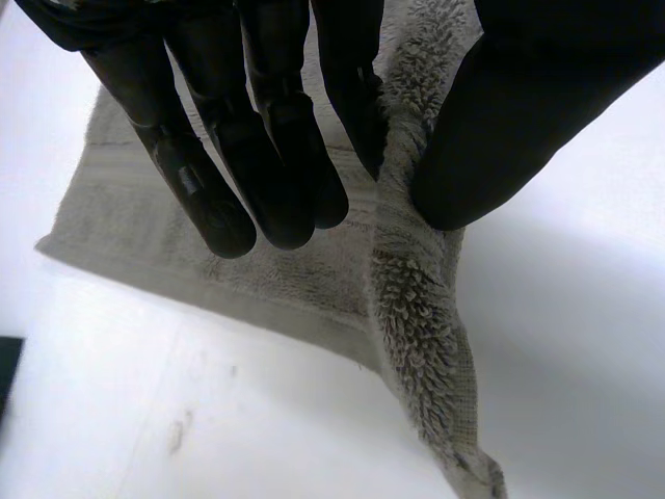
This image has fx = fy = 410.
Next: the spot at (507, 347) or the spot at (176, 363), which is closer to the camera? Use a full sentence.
Of the spot at (507, 347) and the spot at (176, 363), nearest the camera position is the spot at (507, 347).
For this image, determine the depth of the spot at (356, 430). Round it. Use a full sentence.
The camera sees the spot at (356, 430) at a depth of 0.20m.
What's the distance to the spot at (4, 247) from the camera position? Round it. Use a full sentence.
Along the camera's viewing axis, the spot at (4, 247) is 0.35m out.
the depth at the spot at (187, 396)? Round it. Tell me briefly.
Measured from the camera, the spot at (187, 396) is 0.24m away.
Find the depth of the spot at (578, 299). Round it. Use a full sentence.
The distance from the camera to the spot at (578, 299) is 0.17m.
